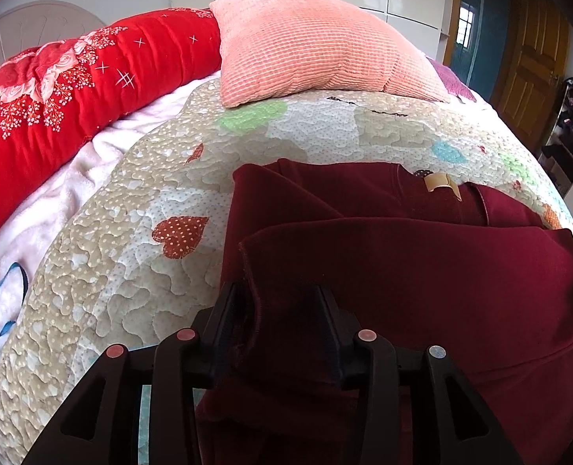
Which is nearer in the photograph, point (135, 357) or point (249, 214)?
point (135, 357)

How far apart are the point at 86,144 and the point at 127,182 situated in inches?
6.71

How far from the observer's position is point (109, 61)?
0.718 feet

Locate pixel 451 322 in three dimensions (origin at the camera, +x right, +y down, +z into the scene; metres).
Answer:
(0.094, 0.051, 0.107)

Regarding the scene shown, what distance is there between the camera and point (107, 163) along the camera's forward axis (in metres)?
0.228

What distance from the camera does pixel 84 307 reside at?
0.125 meters

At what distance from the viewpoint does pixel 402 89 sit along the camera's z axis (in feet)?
1.089

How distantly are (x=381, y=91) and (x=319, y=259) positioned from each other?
14.82 inches

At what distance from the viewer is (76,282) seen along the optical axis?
0.134 m

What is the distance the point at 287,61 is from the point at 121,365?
13.11 inches

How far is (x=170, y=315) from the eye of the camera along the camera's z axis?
0.429ft

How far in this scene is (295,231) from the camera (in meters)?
0.122

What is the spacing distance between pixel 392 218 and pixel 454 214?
93 mm

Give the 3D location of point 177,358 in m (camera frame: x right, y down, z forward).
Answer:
(-0.032, 0.038, 0.061)

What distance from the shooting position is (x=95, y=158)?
0.781 ft

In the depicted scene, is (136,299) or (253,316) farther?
(136,299)

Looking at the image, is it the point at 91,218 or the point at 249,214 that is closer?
the point at 249,214
